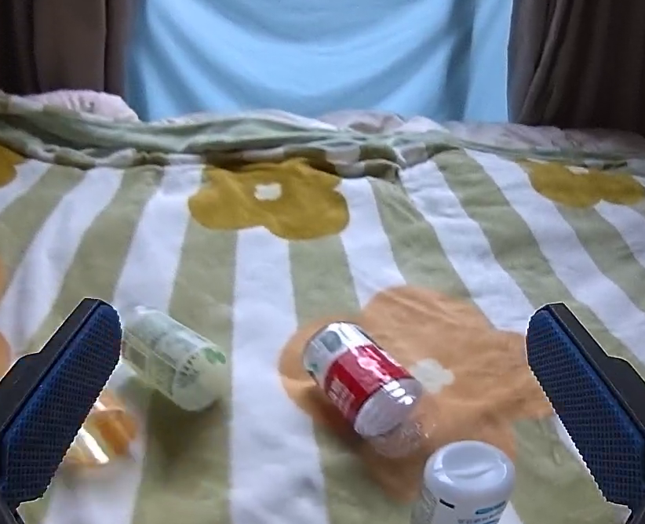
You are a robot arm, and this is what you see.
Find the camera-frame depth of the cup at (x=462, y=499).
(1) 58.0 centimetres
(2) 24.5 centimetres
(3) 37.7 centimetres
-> (2) 24.5 centimetres
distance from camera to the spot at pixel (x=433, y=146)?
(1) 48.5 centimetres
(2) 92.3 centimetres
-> (2) 92.3 centimetres
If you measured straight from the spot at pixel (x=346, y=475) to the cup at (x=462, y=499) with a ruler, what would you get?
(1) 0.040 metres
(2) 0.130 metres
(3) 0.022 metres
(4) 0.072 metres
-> (2) 0.130 metres
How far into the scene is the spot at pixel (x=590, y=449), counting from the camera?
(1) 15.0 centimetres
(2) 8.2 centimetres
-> (2) 8.2 centimetres
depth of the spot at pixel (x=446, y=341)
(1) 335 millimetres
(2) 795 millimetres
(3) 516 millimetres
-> (3) 516 millimetres
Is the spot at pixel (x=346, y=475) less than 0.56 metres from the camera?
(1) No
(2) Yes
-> (2) Yes
